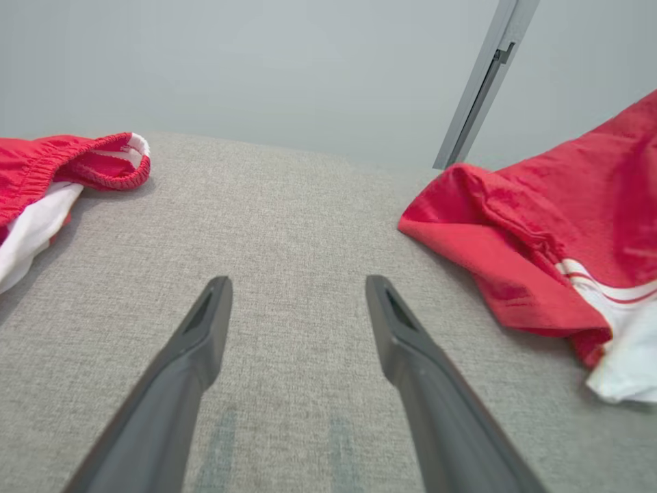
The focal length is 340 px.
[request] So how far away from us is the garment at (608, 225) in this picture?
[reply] 27.0 cm
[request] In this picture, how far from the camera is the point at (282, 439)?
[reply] 14.0 cm
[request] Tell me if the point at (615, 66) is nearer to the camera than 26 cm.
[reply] No
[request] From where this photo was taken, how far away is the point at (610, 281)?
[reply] 24.2 cm
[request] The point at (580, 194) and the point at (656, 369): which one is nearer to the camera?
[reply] The point at (656, 369)
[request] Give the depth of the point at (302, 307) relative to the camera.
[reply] 19.1 cm
